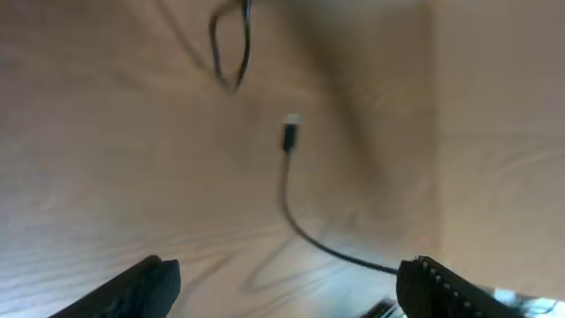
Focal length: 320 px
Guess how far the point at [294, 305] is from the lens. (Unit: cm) Somewhere near 44.1 cm.
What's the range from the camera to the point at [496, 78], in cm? 78.2 cm or so.
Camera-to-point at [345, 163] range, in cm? 54.2 cm.
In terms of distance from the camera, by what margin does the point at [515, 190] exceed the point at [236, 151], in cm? Looks like 39.8 cm.
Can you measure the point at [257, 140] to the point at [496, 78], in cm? Somewhere around 70.9 cm.
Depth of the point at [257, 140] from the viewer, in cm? Around 39.6 cm.
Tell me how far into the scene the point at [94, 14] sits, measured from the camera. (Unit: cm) 26.6 cm from the camera.
